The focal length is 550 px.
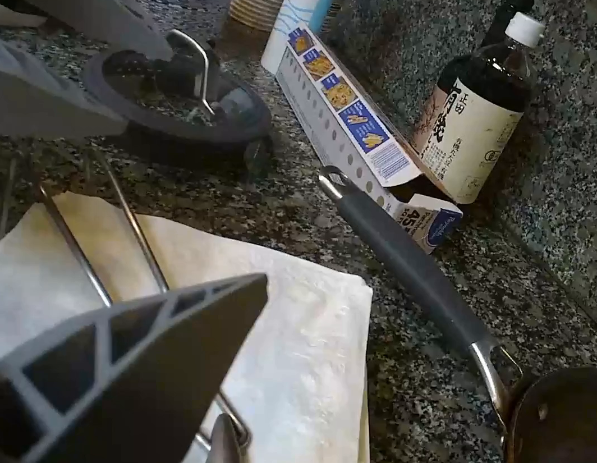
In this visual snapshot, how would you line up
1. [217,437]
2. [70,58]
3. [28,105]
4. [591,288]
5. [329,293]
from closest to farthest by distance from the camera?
1. [28,105]
2. [217,437]
3. [329,293]
4. [591,288]
5. [70,58]

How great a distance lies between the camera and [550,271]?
49.4 cm

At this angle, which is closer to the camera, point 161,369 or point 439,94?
point 161,369

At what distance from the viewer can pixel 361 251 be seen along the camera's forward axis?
0.43 meters

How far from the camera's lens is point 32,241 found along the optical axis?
10.44 inches

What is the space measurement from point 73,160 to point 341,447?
279mm

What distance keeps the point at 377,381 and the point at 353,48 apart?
0.62 m

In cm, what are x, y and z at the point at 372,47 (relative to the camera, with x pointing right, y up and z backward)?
(9.7, 26.7, -78.1)

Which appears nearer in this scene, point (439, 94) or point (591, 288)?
point (591, 288)

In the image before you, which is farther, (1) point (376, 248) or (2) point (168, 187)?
(2) point (168, 187)

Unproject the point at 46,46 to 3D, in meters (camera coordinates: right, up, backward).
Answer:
(-0.236, 0.163, -0.517)

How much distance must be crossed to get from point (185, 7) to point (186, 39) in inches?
7.07

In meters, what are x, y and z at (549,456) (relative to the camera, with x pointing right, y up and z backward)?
(0.133, -0.129, -0.290)

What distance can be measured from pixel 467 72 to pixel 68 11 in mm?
311

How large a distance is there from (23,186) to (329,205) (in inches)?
8.65

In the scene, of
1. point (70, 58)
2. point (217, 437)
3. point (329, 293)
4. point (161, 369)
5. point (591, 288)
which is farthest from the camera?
point (70, 58)

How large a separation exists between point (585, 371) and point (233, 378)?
8.75 inches

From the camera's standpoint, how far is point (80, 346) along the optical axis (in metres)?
0.09

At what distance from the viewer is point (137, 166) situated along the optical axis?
42.4 centimetres

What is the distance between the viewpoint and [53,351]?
0.275 feet

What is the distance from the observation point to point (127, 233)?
0.29 meters

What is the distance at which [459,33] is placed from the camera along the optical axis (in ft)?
2.01

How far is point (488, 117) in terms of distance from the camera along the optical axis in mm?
436
